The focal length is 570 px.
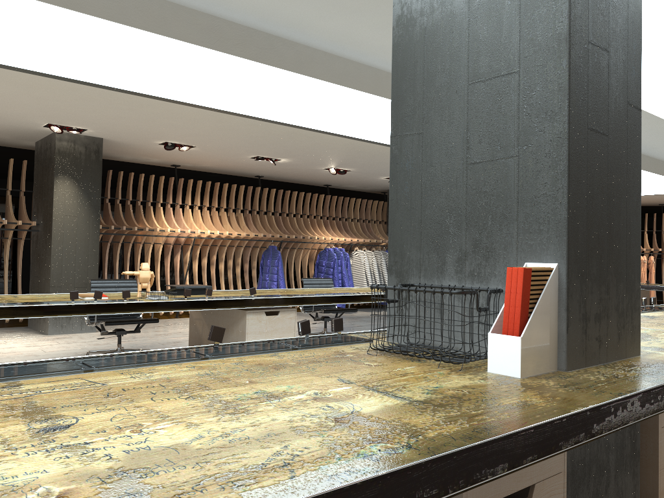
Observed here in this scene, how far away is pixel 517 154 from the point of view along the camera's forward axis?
2.22 meters

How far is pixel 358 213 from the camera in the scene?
13246 mm

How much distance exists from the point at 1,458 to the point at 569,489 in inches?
71.2

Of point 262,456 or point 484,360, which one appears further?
point 484,360

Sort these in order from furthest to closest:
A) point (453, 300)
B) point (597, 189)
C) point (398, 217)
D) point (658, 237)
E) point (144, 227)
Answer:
point (658, 237) → point (144, 227) → point (398, 217) → point (453, 300) → point (597, 189)

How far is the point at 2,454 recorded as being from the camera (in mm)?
1081

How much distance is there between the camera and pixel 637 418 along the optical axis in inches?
66.8

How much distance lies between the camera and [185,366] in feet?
6.51

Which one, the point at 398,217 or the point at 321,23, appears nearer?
the point at 398,217

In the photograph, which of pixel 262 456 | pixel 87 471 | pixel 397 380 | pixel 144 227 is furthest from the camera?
pixel 144 227

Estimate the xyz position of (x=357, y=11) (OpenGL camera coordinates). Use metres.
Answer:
(0.17, 1.51, -3.82)

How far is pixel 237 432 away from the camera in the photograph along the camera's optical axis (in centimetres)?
125

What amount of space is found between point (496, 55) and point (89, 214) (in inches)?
280

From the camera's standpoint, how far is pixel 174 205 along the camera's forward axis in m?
17.2

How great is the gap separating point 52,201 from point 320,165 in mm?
4436

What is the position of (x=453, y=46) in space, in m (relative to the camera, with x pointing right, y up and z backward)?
(0.52, 0.83, -2.47)

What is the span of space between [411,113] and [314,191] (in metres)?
12.8

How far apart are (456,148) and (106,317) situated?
4538mm

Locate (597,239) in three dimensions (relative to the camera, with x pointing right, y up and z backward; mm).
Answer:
(1014, -2, -2195)

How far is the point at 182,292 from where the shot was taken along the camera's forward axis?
533cm

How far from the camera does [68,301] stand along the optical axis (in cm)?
436

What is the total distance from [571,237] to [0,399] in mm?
1858

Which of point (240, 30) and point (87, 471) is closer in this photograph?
point (87, 471)
